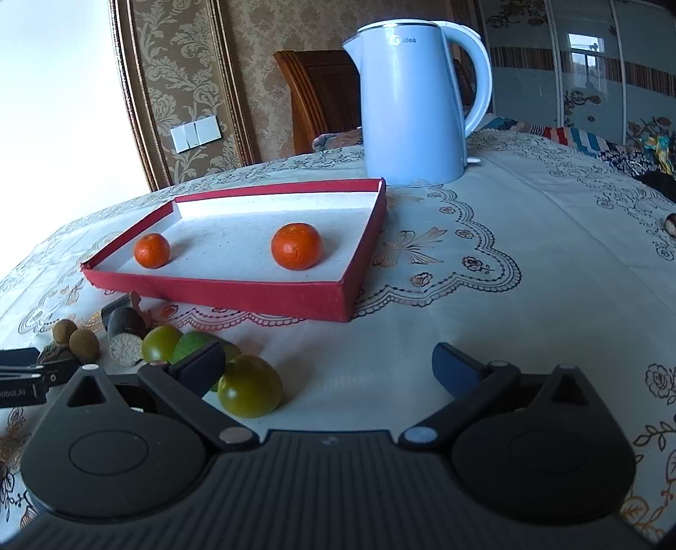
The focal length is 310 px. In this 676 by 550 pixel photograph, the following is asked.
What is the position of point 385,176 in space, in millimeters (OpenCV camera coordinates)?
(81, -128, 426)

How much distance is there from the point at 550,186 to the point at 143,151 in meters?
1.071

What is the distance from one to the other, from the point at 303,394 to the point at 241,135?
1130 millimetres

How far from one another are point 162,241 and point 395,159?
31.3cm

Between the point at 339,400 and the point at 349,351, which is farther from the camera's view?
the point at 349,351

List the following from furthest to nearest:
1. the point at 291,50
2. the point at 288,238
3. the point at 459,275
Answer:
the point at 291,50 > the point at 288,238 > the point at 459,275

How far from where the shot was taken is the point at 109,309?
213 millimetres

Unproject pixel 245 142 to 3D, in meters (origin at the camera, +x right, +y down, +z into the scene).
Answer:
(-0.314, -0.475, 1.109)

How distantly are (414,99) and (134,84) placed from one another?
910 mm

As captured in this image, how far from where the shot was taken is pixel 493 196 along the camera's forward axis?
33.8cm

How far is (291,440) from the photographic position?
0.055 metres

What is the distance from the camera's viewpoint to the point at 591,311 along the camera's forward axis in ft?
0.532

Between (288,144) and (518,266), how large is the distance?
1243mm

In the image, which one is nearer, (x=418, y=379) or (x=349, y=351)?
(x=418, y=379)

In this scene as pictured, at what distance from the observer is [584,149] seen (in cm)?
121.7

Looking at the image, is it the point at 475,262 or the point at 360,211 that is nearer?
the point at 475,262

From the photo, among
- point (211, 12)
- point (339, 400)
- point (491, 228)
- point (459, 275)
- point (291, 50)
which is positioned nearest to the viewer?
point (339, 400)

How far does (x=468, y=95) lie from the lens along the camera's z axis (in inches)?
83.72

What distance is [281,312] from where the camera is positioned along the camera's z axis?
8.74 inches

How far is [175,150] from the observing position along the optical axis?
3.053 feet

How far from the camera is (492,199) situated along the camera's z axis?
0.333m

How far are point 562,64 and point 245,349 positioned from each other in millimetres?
3743

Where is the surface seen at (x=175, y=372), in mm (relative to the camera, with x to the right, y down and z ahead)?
(-50, 34, 90)
